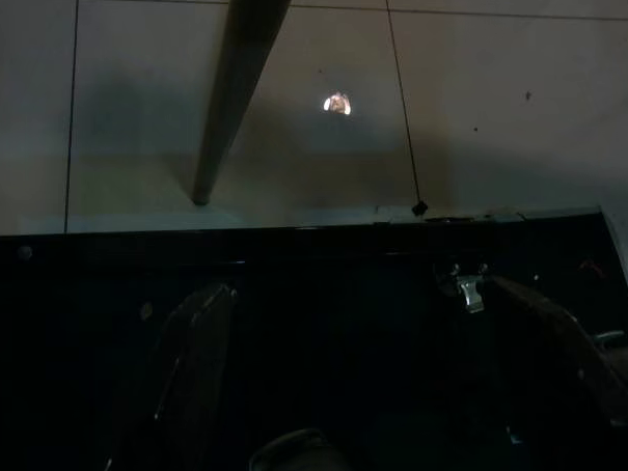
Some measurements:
pixel [365, 45] depth (from camera) (metres): 0.852
pixel [448, 174] depth from viewpoint (metres): 0.830
pixel [325, 59] z distance from camera (metres): 0.834
larger camera distance pixel [222, 305] or pixel [534, 146]: pixel [534, 146]
pixel [74, 92] camera range (metres): 0.745
true distance pixel [365, 45] to pixel [448, 174] (metres): 0.310
